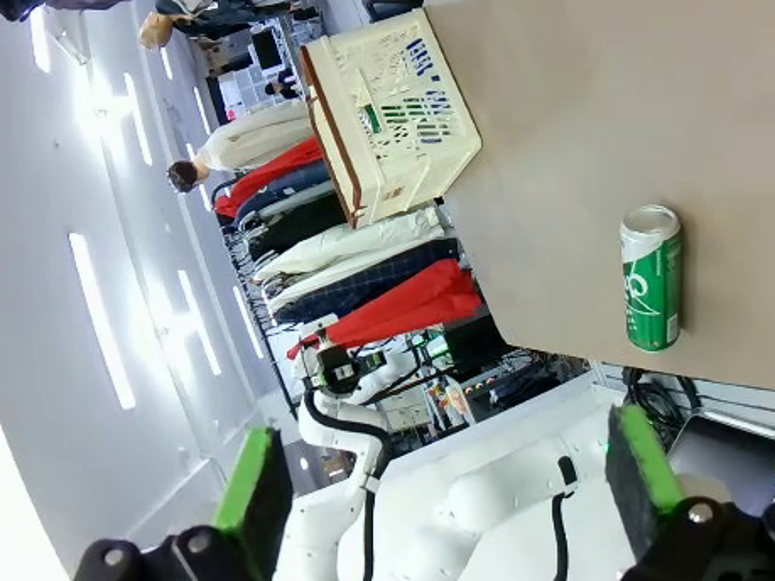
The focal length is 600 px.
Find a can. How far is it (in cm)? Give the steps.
Position in the image: (650, 230)
Opposite edges: (623, 277), (681, 277)
Size in the image = 681 − 623 = 58 px
Real size ≈ 5.1 cm
Depth = focal length × real size / size in the image = 600 × 5.1 / 58 = 52.8 cm
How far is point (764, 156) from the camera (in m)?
0.370
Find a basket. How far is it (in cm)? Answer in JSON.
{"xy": [390, 120], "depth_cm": 88.0}
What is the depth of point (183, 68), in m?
5.516
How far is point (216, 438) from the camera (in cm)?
481.2
